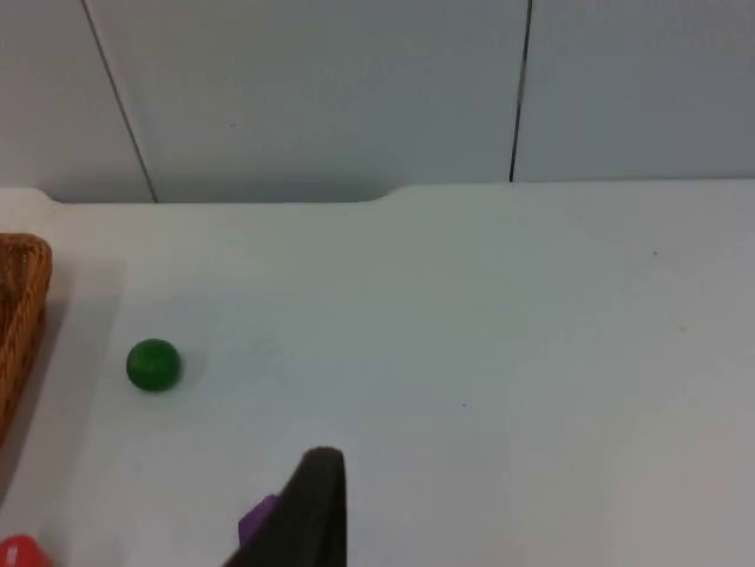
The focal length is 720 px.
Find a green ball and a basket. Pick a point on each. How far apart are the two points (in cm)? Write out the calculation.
Green ball: at (153, 363), depth ≈ 59.2 cm
Basket: at (25, 253), depth ≈ 64.9 cm
Gap across the image ≈ 16.2 cm
Depth gap = 64.9 - 59.2 = 5.7 cm
Straight-line distance = sqrt(gap across the image^2 + depth gap^2) = sqrt(16.2^2 + 5.7^2) = 17.2 cm
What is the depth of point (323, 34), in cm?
66.0
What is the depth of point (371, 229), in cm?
73.8
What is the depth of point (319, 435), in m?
0.578
